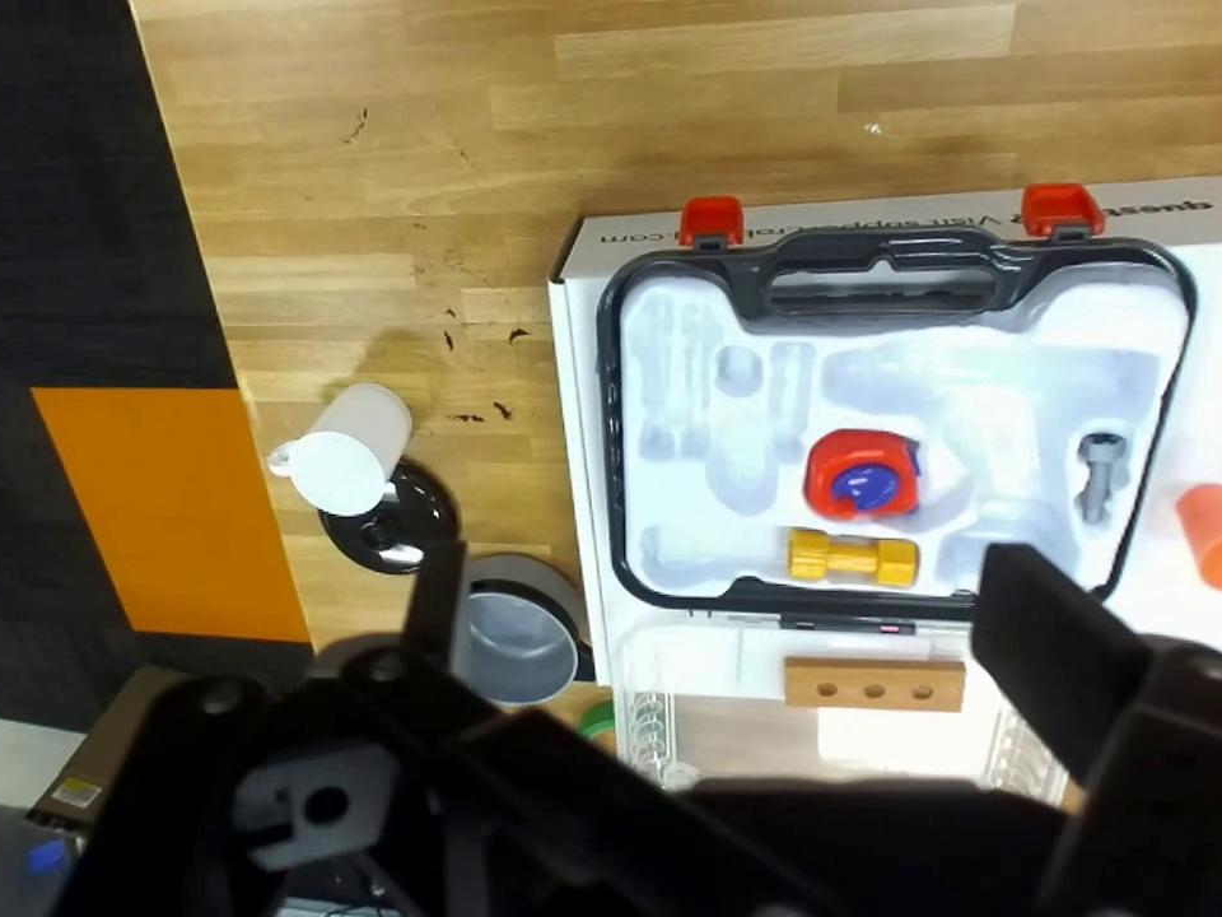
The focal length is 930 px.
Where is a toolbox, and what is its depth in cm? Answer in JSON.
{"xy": [884, 390], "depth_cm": 49.4}
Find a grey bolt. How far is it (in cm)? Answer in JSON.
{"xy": [1104, 447], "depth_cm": 47.3}
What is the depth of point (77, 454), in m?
1.98
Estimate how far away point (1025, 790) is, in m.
0.70
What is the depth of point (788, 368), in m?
0.49
